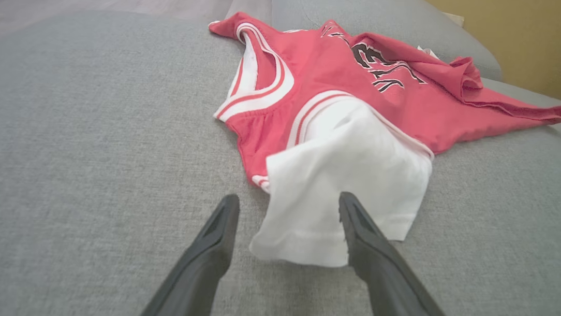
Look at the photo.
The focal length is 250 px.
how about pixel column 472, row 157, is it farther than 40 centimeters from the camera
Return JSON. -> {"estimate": false}
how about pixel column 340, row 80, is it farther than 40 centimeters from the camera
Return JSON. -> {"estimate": false}
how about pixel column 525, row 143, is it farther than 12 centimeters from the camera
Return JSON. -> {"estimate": true}
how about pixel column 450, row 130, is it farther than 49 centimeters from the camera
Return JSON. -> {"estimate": false}
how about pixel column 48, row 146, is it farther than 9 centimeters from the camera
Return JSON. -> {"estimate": true}
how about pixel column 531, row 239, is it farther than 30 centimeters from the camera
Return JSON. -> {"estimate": false}
